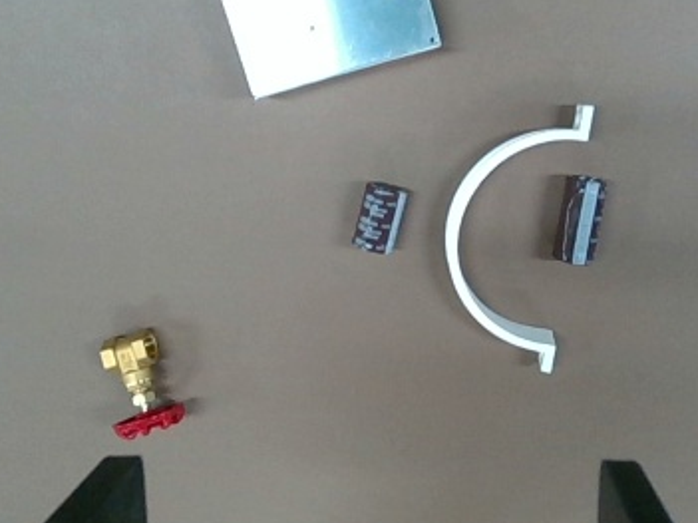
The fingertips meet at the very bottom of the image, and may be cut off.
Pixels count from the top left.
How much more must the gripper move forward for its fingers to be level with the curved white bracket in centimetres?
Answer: 40.2 cm
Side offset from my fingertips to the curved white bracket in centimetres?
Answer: Right 9.8 cm
